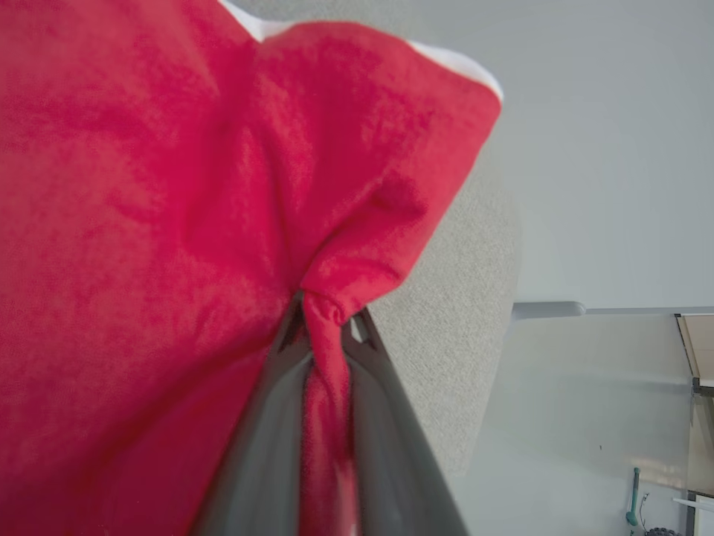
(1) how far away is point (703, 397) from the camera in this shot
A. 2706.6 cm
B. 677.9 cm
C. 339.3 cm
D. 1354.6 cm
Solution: C.
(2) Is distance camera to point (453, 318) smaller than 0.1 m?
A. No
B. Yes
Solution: A.
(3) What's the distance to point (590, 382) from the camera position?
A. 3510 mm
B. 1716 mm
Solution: B.
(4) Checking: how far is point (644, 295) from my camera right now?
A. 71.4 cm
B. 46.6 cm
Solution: A.
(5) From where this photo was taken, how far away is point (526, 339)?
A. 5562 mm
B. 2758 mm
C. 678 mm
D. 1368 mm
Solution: D.
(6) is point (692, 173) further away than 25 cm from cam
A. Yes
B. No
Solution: A.
